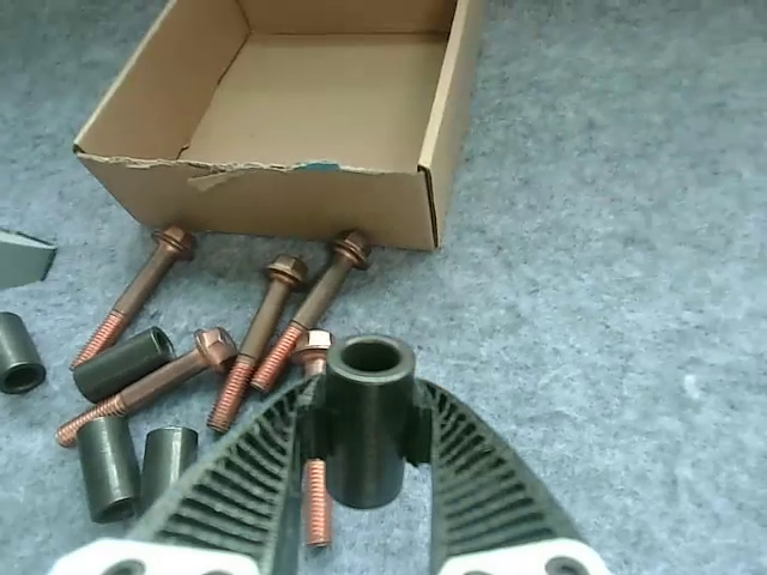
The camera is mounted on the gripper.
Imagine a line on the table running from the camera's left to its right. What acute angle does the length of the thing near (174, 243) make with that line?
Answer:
56 deg.
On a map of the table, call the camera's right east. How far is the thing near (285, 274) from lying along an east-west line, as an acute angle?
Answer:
70 deg.
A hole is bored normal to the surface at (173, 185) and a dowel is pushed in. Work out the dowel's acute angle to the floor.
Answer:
4 deg.
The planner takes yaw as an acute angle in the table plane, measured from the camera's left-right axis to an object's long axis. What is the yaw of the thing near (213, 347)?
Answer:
30 deg.
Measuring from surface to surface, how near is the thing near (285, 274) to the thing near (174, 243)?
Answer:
4.3 cm.
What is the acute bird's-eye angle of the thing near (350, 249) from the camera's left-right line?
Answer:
52 deg.
